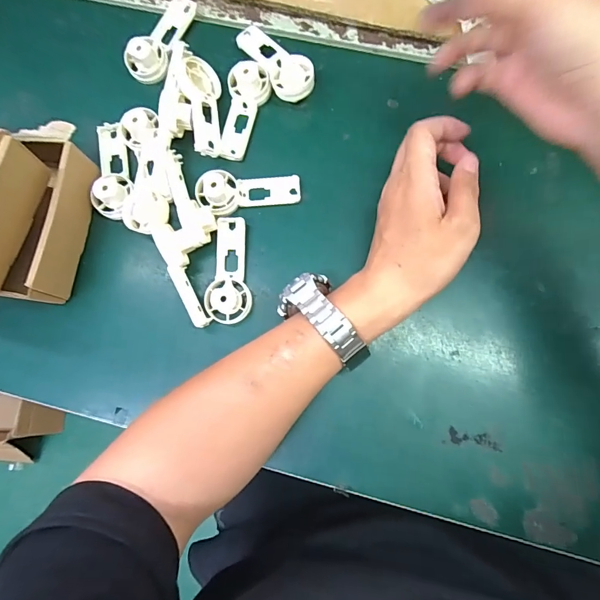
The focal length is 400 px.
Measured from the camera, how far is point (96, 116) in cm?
39.2

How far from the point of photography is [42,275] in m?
0.318

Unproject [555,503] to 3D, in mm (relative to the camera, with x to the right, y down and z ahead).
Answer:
(203, 161, 314)

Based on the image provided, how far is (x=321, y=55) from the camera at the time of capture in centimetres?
39.1

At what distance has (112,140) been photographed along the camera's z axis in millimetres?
385

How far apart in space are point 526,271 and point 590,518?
7.92 inches

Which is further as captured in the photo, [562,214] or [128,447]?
[562,214]

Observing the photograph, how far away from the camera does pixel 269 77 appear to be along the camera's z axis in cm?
36.9

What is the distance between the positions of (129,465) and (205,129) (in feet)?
0.926

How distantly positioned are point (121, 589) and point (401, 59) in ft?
1.530

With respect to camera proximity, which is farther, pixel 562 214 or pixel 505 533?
pixel 562 214

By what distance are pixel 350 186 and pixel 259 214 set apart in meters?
0.088

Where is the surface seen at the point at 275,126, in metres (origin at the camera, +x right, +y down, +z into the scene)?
(-0.024, -0.167, 0.381)

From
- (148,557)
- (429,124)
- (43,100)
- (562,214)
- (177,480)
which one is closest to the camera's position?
(148,557)

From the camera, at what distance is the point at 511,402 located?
13.01 inches

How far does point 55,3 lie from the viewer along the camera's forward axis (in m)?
0.424

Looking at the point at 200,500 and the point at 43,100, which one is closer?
the point at 200,500

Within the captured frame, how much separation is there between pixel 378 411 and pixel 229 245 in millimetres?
195

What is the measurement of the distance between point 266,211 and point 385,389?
0.624ft

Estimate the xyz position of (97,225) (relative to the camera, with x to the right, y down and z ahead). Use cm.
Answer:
(-19.0, -7.0, 37.2)

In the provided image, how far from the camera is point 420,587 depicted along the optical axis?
0.947 feet

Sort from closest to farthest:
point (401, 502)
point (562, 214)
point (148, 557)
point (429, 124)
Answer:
point (148, 557)
point (429, 124)
point (401, 502)
point (562, 214)

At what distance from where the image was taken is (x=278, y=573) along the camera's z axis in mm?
287
